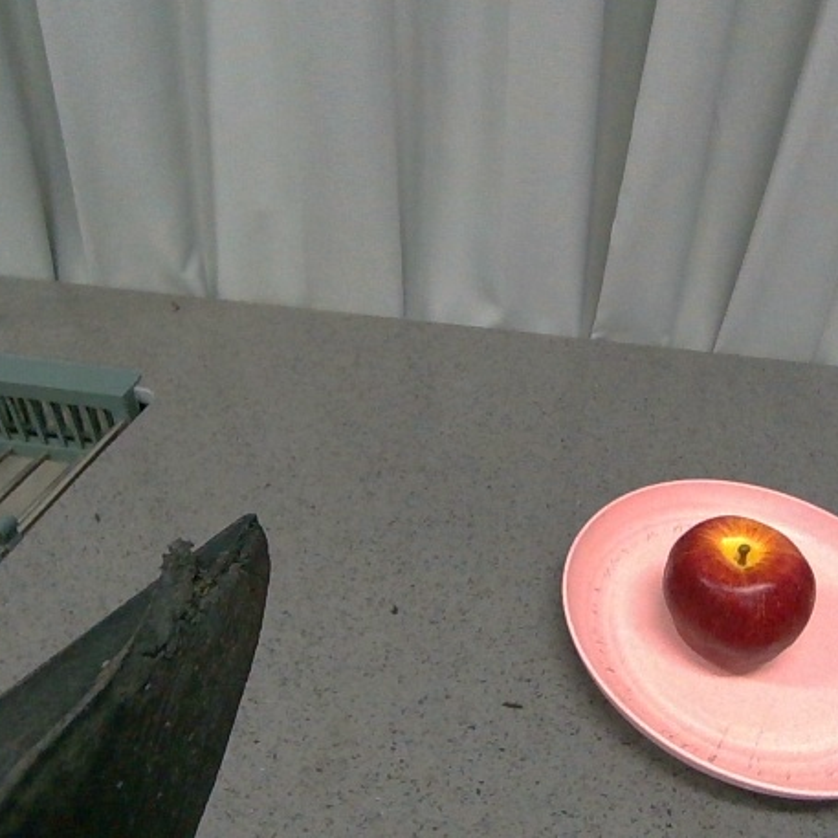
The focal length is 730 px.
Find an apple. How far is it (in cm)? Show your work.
Pixel: (739, 591)
Edges: (681, 535), (790, 644)
Span in pixels = sqrt((790 - 681)^2 + (644 - 535)^2) = 154 px
Real span ≈ 8.0 cm
Depth = focal length * real span / span in pixels = 730 * 8.0 / 154 = 37.9 cm
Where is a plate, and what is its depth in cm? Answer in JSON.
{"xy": [639, 646], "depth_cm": 43.2}
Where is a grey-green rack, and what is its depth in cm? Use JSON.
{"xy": [24, 407], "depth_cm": 65.7}
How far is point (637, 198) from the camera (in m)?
0.671
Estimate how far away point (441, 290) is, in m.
0.774
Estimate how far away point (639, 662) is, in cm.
42.2
